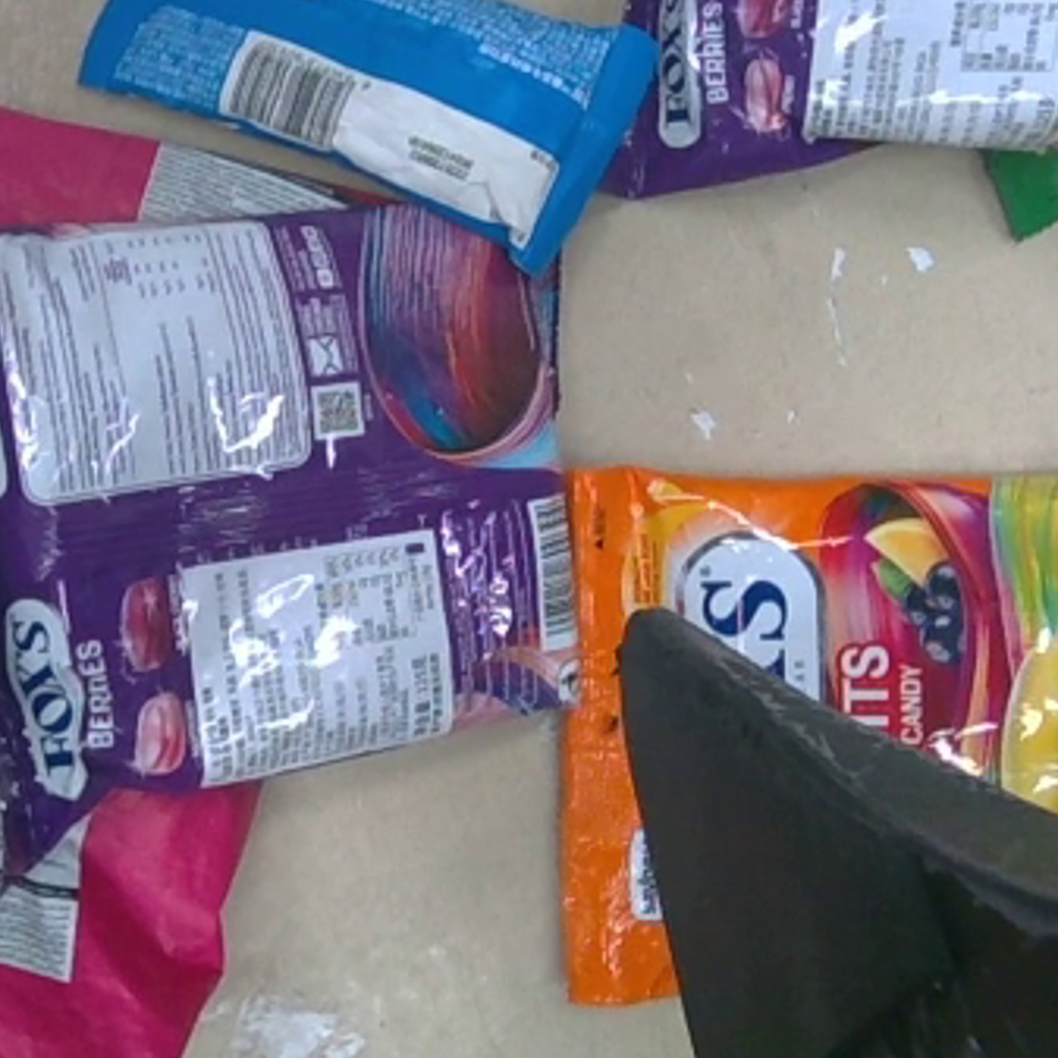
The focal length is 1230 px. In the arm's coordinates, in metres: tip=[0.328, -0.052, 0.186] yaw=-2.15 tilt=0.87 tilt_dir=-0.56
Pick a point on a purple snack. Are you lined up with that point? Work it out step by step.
Purple snack: pixel (246, 488)
Going straight down, the gripper lands at: (322, 568)
Gap right in the picture ≈ -0.016 m
Gap up in the picture ≈ 0.018 m
Picture right, in the arm's axes = (cos(yaw), sin(yaw)) = (cos(-2.15), sin(-2.15)) = (-0.547, -0.837)
Picture up, in the arm's axes = (-sin(yaw), cos(yaw)) = (0.837, -0.547)
Move = gap right * picture right + gap up * picture up = -0.016 * (-0.547, -0.837) + 0.018 * (0.837, -0.547) = (0.024, 0.004) m
Target = tip + move = (0.328, -0.052) + (0.024, 0.004) = (0.352, -0.048) m
Length of the move = sqrt(0.024^2 + 0.004^2) = 0.024 m
Lined up (within 0.02 m)? 0.024 >= 0.02, so no
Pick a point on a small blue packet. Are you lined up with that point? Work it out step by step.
Small blue packet: pixel (252, 17)
Going straight down, the gripper lands at: (322, 568)
Gap right in the picture ≈ -0.018 m
Gap up in the picture ≈ 0.132 m
Picture right, in the arm's axes = (cos(yaw), sin(yaw)) = (cos(-2.15), sin(-2.15)) = (-0.547, -0.837)
Picture up, in the arm's axes = (-sin(yaw), cos(yaw)) = (0.837, -0.547)
Move = gap right * picture right + gap up * picture up = -0.018 * (-0.547, -0.837) + 0.132 * (0.837, -0.547) = (0.120, -0.057) m
Target = tip + move = (0.328, -0.052) + (0.120, -0.057) = (0.448, -0.109) m
Length of the move = sqrt(0.120^2 + (-0.057)^2) = 0.133 m
Lined up (within 0.02 m)? 0.133 >= 0.02, so no
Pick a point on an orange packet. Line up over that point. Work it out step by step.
Orange packet: pixel (1056, 635)
Going straight down, the gripper lands at: (322, 568)
Gap right in the picture ≈ 0.175 m
Gap up in the picture ≈ -0.018 m
Picture right, in the arm's axes = (cos(yaw), sin(yaw)) = (cos(-2.15), sin(-2.15)) = (-0.547, -0.837)
Picture up, in the arm's axes = (-sin(yaw), cos(yaw)) = (0.837, -0.547)
Move = gap right * picture right + gap up * picture up = 0.175 * (-0.547, -0.837) + (-0.018) * (0.837, -0.547) = (-0.111, -0.137) m
Target = tip + move = (0.328, -0.052) + (-0.111, -0.137) = (0.217, -0.189) m
Length of the move = sqrt((-0.111)^2 + (-0.137)^2) = 0.176 m
Lined up before moving (within 0.02 m)? 0.176 >= 0.02, so no
